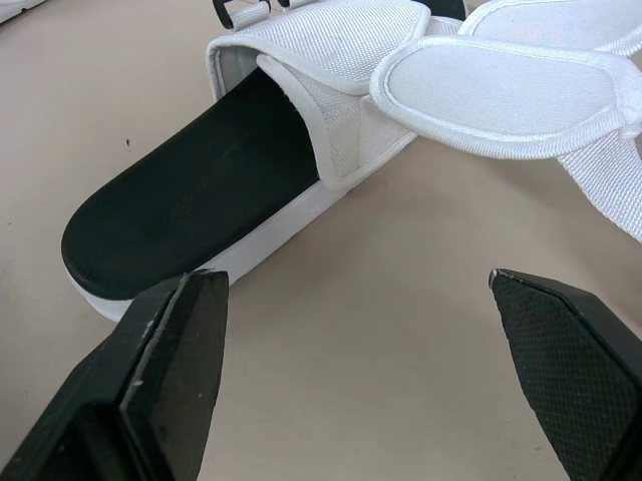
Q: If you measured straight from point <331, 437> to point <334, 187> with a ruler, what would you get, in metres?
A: 0.092m
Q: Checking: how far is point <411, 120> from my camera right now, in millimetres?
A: 130mm
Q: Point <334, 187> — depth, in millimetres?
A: 162mm
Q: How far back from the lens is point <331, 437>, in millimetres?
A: 119mm
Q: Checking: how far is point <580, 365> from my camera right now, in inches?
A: 2.6in
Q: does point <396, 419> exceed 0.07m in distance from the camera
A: yes
